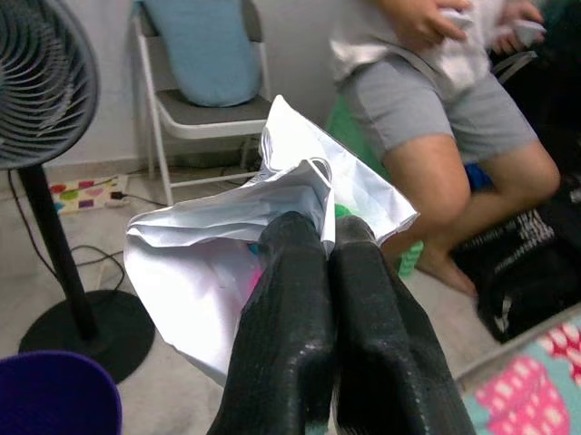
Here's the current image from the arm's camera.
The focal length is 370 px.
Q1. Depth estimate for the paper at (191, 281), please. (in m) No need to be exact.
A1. 0.12 m

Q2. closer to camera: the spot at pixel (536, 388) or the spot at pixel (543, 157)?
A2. The spot at pixel (536, 388)

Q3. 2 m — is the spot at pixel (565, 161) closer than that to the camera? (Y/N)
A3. Y

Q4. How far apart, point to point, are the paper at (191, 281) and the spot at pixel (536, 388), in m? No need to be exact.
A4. 0.46 m

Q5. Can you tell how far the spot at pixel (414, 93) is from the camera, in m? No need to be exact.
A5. 0.72 m

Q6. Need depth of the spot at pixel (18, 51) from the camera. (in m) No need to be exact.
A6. 0.44 m

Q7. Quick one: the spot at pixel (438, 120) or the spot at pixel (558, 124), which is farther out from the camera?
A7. The spot at pixel (558, 124)

